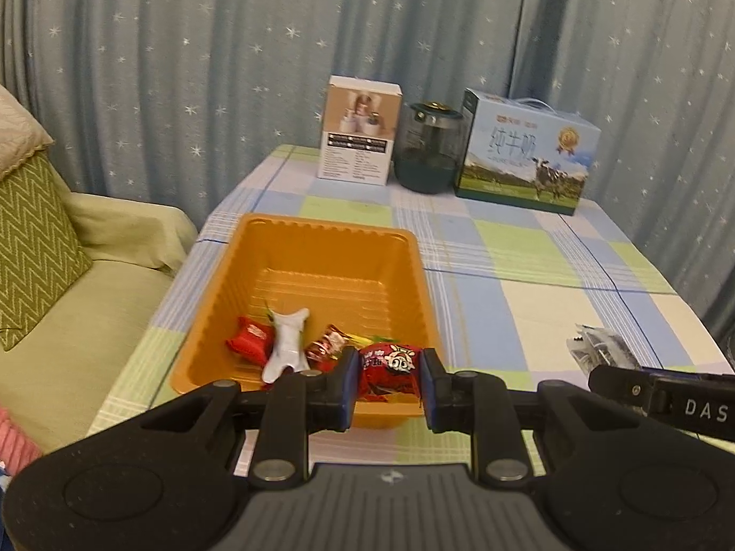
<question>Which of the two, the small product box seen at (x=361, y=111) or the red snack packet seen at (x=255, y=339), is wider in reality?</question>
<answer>The small product box.</answer>
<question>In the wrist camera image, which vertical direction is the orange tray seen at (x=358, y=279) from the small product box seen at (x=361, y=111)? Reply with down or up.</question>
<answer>Down.</answer>
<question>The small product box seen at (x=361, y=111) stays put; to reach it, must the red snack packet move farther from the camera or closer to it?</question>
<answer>Farther.</answer>
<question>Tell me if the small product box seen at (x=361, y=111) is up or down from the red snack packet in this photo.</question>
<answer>Up.</answer>
